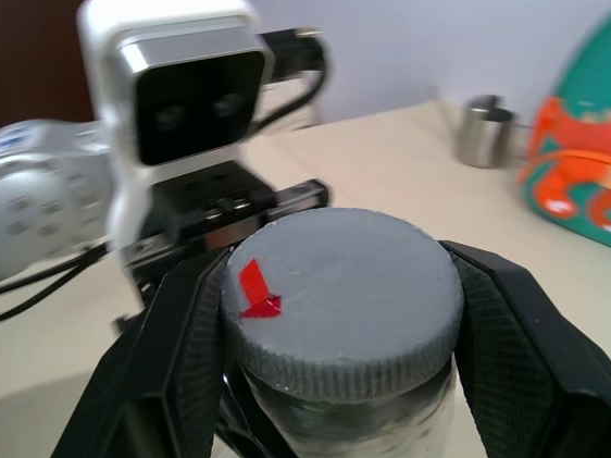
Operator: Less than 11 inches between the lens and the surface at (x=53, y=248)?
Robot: Yes
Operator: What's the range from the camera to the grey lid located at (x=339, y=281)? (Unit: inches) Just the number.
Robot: 3.3
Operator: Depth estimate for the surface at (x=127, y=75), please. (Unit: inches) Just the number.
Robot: 4.3
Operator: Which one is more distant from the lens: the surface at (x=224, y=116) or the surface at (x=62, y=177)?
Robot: surface at (x=62, y=177)
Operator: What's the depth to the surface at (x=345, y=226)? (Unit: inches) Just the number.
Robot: 3.9
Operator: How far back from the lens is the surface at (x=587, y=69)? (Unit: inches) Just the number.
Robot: 18.1
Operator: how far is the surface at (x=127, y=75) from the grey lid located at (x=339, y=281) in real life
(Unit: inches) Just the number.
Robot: 3.0
